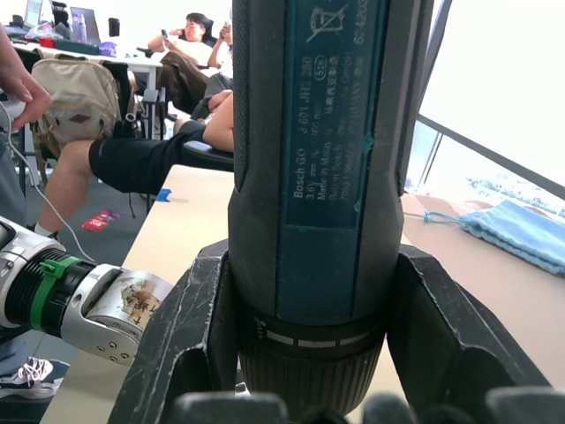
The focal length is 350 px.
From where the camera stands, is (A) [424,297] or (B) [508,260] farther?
(B) [508,260]

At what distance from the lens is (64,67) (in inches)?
44.45

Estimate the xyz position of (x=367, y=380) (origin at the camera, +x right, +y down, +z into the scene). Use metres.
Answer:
(0.022, 0.043, 0.086)

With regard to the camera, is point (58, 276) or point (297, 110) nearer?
point (297, 110)

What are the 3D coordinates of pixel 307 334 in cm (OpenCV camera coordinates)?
(0.6, 2.6, 7.1)

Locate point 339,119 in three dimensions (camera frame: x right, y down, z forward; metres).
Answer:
(0.010, -0.015, 0.058)

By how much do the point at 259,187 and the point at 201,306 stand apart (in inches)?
0.94

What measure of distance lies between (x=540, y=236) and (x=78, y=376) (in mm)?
759

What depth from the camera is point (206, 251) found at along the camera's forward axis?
81mm

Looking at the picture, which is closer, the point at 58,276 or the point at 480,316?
the point at 480,316

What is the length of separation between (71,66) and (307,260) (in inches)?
53.74

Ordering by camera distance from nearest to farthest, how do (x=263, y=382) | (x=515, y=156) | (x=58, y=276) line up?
(x=263, y=382)
(x=58, y=276)
(x=515, y=156)

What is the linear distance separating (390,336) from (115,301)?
0.709ft

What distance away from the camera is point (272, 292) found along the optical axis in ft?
0.226

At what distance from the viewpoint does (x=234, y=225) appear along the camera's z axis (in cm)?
7.1

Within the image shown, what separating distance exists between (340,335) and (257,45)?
0.190 feet

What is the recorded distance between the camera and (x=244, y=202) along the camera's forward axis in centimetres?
6.7

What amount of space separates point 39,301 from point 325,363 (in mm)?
243

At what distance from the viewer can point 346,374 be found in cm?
7.7

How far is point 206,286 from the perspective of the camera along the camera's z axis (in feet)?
0.220

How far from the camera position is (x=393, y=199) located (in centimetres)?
6.5

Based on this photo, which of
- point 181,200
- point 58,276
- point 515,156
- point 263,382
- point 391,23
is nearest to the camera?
point 391,23

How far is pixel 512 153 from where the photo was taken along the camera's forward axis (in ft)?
3.485
